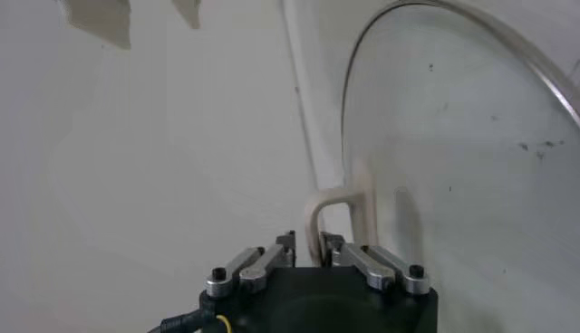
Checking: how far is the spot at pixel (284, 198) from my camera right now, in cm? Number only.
57.3

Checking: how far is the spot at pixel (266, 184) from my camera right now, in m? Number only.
0.566

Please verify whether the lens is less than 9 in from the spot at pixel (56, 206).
No

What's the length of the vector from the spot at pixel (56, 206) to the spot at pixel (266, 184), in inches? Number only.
15.0

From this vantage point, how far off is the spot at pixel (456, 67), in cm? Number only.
13.7

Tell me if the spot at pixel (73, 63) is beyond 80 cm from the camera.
No

